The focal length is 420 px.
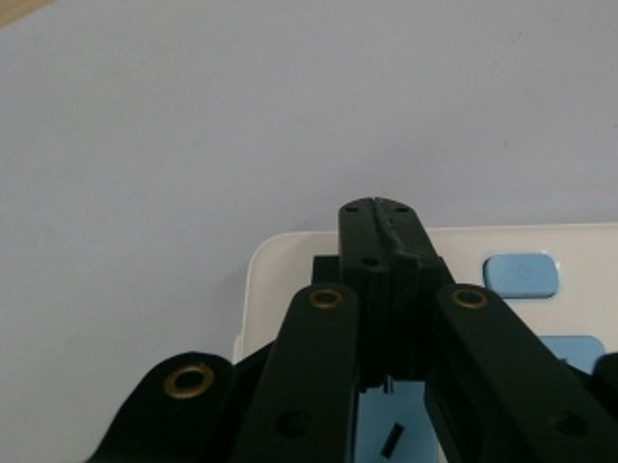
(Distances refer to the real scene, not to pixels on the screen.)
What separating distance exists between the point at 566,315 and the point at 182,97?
0.563ft

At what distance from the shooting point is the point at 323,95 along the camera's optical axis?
0.180m

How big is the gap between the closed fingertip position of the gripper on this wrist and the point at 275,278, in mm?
32

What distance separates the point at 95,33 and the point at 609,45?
0.791ft

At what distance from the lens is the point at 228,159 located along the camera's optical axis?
17.4cm

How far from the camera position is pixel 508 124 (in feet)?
0.524

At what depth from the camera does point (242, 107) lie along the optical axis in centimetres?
18.4

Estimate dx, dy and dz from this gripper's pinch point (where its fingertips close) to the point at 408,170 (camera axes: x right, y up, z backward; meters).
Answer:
(0.019, 0.025, -0.048)

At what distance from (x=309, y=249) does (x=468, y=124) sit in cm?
9.0

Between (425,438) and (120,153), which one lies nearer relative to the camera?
(425,438)

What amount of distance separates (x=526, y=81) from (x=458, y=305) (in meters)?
0.137

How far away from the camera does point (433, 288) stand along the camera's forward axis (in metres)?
0.079

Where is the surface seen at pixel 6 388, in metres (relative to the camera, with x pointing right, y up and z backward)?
(-0.100, -0.053, -0.148)

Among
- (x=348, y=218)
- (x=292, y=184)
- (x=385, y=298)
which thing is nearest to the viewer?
(x=385, y=298)

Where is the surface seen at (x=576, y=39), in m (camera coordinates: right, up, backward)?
(0.116, 0.084, -0.172)

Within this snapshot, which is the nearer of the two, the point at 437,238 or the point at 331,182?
the point at 437,238

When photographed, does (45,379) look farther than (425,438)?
Yes

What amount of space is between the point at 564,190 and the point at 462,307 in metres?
0.104

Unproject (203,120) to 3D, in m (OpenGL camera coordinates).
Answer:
(-0.045, 0.048, -0.184)

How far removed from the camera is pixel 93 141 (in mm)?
188

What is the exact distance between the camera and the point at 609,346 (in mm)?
96

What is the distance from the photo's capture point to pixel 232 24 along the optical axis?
20.7 centimetres

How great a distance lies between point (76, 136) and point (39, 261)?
58 mm

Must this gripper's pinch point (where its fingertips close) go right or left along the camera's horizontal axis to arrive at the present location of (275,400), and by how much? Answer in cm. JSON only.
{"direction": "left", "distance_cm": 2.4}

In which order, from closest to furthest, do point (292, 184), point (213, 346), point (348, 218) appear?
point (348, 218), point (213, 346), point (292, 184)

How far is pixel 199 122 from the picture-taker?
0.184m

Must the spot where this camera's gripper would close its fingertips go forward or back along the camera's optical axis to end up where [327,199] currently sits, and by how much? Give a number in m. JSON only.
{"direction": "forward", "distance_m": 0.048}
